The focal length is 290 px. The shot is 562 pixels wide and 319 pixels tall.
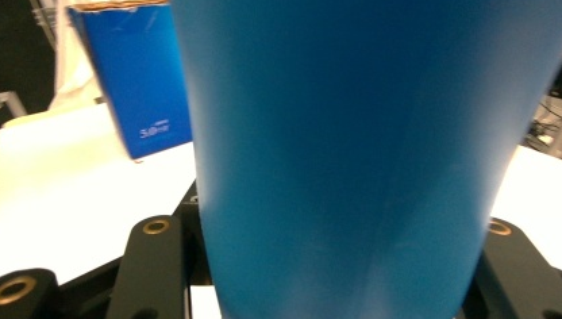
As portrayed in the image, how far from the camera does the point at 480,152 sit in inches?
1.73

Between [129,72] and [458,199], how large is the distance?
335 millimetres

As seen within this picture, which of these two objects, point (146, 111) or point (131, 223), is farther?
point (146, 111)

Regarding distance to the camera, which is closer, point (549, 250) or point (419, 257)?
point (419, 257)

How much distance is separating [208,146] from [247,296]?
35 mm

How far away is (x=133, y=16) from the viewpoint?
0.939 feet

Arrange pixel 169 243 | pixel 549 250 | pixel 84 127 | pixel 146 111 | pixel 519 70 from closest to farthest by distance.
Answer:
pixel 519 70 < pixel 169 243 < pixel 549 250 < pixel 146 111 < pixel 84 127

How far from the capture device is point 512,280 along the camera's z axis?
5.9 cm

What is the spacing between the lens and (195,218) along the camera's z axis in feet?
0.280

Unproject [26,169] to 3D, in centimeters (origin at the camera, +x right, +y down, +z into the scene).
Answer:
(-29.7, 1.2, 33.7)

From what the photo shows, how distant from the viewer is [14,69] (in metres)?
1.570

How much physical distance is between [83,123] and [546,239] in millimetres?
568

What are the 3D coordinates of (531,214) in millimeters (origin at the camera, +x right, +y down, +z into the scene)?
(233, 51, 273)

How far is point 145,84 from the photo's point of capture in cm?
32.1

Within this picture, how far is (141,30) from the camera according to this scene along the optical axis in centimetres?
29.5

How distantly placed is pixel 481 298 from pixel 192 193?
8.5cm

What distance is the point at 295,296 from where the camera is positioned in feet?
0.190

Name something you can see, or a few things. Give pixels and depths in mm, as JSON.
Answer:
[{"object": "carton", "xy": [131, 77], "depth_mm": 310}, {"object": "bottle", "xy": [351, 131], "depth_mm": 39}]
